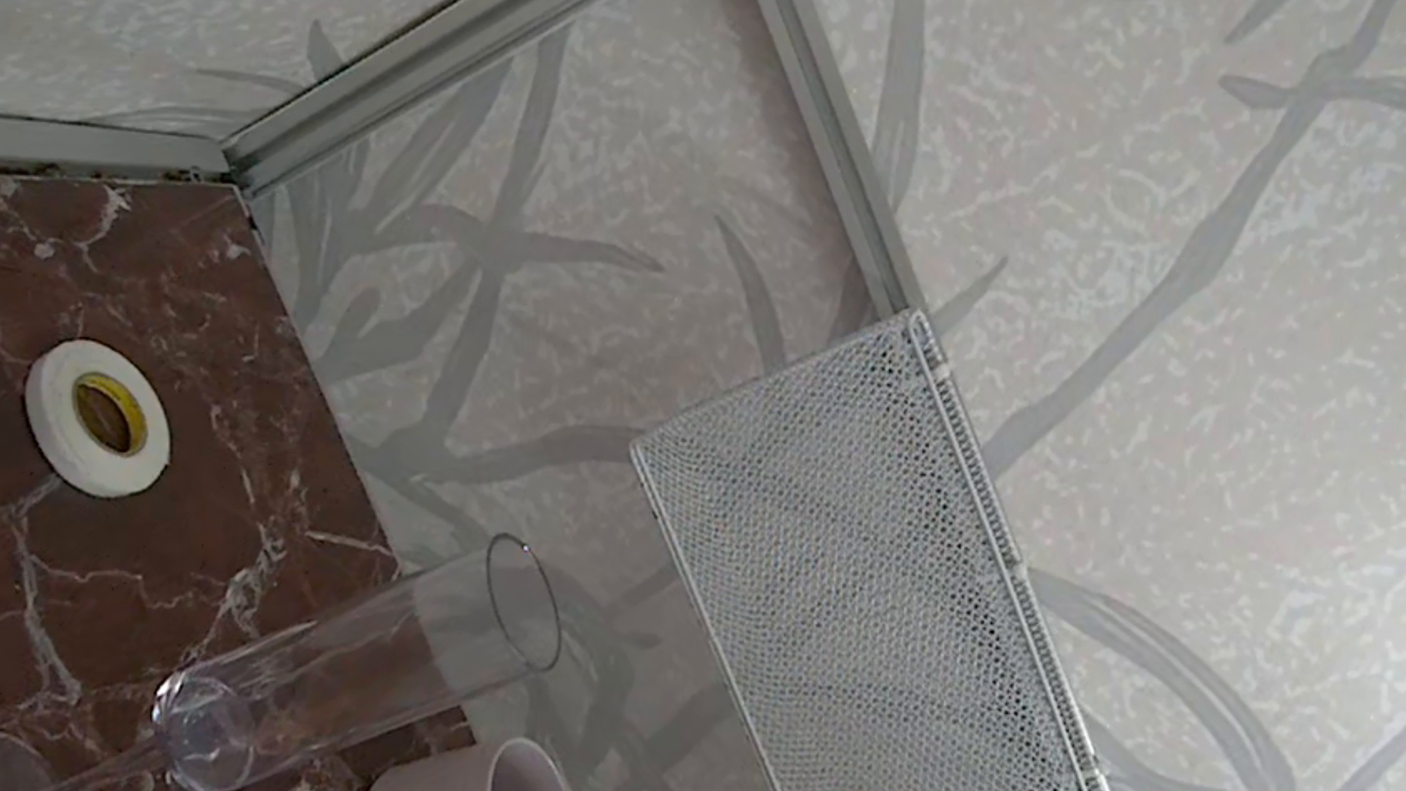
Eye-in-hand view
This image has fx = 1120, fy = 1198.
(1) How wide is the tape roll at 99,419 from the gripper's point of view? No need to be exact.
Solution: To fit around the tape roll at 99,419, the fingers should spread 65 millimetres.
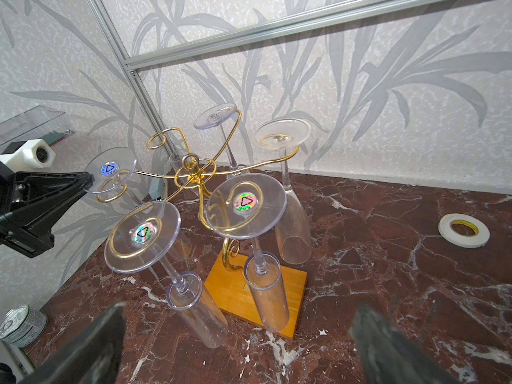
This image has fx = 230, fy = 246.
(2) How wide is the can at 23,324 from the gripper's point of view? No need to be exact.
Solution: To fit around the can at 23,324, the fingers should spread 92 millimetres.
